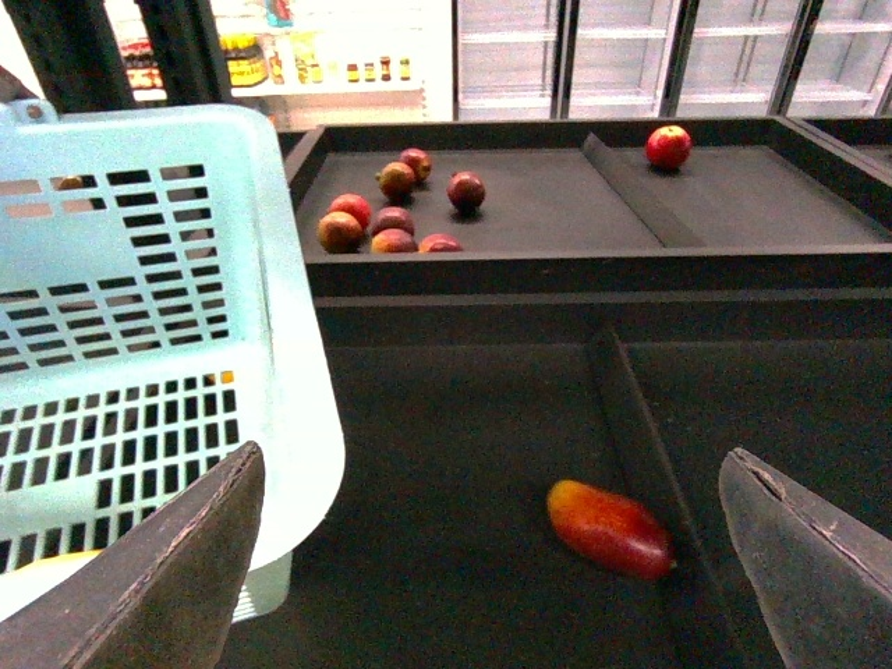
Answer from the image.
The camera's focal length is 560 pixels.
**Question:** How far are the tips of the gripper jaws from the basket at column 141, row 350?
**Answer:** The basket is 41 cm away.

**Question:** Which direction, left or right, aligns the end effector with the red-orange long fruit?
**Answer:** I'd say right.

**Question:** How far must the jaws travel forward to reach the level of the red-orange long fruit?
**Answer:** 26 cm ahead.

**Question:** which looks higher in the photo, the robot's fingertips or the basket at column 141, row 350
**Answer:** In the photo, the basket at column 141, row 350 appears higher than the robot's fingertips.

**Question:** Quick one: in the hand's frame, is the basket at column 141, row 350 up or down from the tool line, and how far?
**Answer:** It's 15 cm down in the gripper's frame.

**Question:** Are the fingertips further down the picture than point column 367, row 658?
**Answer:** No.

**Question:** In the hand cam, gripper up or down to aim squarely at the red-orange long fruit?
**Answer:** Down, toward the red-orange long fruit.

